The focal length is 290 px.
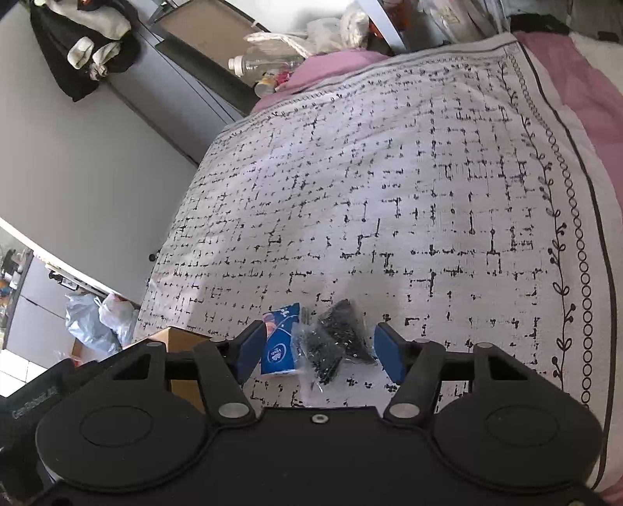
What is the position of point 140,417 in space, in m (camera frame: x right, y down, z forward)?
(-0.038, 0.034, 0.046)

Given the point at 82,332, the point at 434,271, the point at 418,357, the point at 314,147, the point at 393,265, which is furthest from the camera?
the point at 82,332

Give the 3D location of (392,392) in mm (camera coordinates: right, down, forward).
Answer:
(59, 111, 215)

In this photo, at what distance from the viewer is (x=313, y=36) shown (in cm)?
62.7

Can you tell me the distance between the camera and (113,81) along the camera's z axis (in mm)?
1042

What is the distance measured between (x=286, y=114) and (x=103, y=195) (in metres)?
1.170

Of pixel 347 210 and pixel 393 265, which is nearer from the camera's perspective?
pixel 393 265

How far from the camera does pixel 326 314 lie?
9.93 inches

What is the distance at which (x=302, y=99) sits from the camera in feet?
1.751

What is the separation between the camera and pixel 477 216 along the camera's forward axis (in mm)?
246

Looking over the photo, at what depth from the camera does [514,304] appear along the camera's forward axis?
0.649 ft

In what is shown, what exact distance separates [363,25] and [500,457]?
2.616 ft

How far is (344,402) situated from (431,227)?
0.181 metres

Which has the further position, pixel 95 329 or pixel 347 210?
pixel 95 329

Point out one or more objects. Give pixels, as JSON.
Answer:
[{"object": "clear plastic bag", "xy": [340, 340]}]

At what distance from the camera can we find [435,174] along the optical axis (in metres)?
0.288

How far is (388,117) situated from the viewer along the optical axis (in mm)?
376

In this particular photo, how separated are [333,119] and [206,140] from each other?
1242 mm
